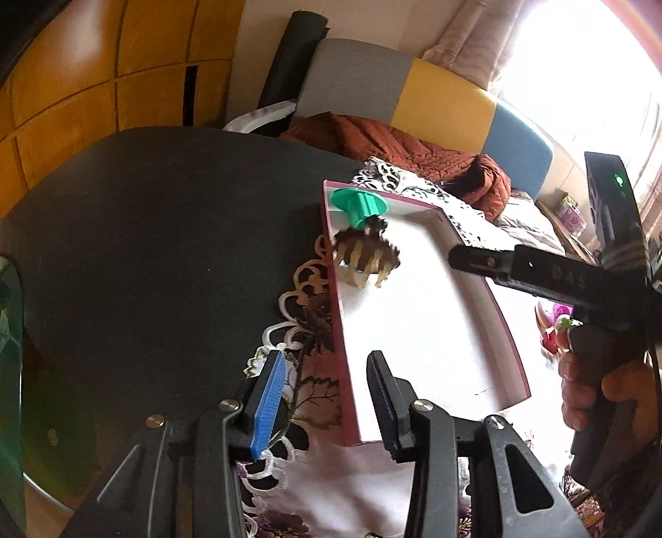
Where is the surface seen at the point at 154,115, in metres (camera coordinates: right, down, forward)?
(-0.658, -0.668, 0.638)

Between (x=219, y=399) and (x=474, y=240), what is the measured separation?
0.440 meters

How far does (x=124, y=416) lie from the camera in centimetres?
12.3

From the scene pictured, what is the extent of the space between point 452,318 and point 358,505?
0.670 ft

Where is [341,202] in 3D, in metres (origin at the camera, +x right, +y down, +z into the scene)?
(0.021, -0.109, 0.308)

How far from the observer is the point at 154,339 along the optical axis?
0.168 meters

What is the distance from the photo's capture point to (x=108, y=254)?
20.1 cm

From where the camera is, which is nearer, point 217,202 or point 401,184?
point 217,202

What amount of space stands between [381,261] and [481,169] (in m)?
0.712

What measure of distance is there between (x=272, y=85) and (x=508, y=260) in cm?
116.3

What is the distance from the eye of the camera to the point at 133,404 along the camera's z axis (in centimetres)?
13.2

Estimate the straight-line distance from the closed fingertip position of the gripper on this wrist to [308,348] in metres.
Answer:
0.068

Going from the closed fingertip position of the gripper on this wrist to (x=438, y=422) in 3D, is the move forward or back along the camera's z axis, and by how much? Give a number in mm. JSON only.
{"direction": "back", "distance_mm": 65}

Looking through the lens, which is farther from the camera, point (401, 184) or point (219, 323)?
point (401, 184)

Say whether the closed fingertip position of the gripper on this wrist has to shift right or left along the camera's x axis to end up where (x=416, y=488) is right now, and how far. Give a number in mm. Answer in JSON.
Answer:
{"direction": "right", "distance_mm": 23}

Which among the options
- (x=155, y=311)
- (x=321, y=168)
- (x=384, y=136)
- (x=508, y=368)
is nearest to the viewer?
(x=155, y=311)

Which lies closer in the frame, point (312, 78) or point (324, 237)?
point (324, 237)

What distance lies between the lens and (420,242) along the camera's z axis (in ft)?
1.066

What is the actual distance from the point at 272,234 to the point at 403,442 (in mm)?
249

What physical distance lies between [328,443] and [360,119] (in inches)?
34.92

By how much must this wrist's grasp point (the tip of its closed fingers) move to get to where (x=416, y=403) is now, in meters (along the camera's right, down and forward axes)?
(0.031, 0.004, -0.054)

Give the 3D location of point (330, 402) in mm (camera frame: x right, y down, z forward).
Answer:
(4, 82, 172)

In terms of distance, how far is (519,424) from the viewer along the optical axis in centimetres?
18.0

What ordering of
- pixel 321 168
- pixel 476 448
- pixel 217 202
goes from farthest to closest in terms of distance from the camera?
pixel 321 168 > pixel 217 202 > pixel 476 448

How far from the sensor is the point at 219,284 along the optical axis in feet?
0.710

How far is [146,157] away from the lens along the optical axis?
1.115 feet

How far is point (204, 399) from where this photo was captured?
0.152 m
